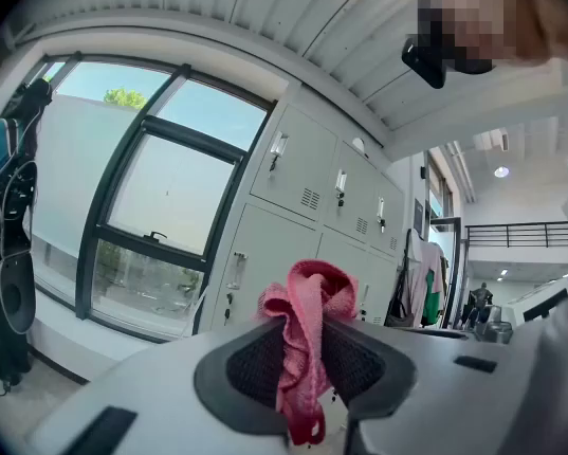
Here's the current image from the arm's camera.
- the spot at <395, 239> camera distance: 0.789 metres.
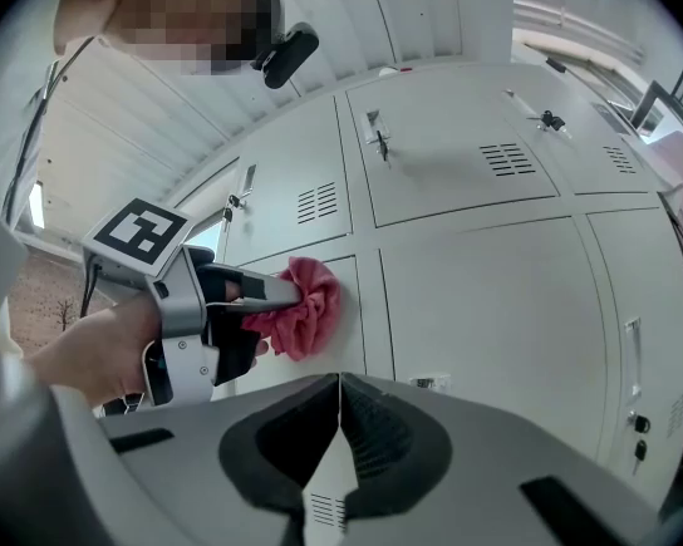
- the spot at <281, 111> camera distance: 1.135 metres.
